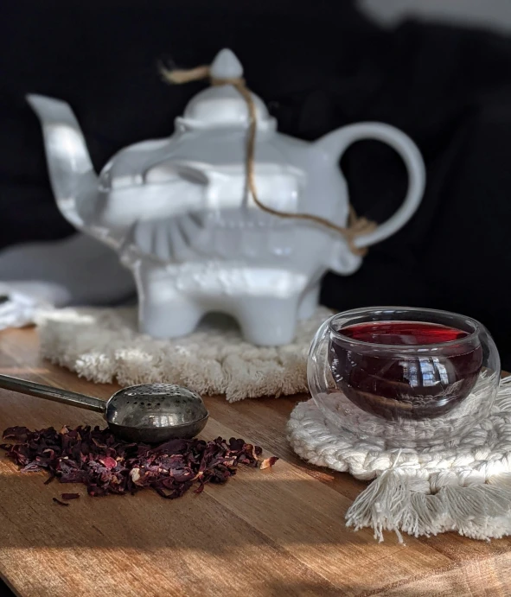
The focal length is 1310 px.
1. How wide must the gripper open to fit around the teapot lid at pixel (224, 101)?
4.8 centimetres.
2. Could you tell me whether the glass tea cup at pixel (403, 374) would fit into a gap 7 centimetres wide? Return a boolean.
False
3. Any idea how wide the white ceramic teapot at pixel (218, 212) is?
20.0 centimetres.
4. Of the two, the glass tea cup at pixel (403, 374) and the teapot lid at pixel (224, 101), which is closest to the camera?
The glass tea cup.
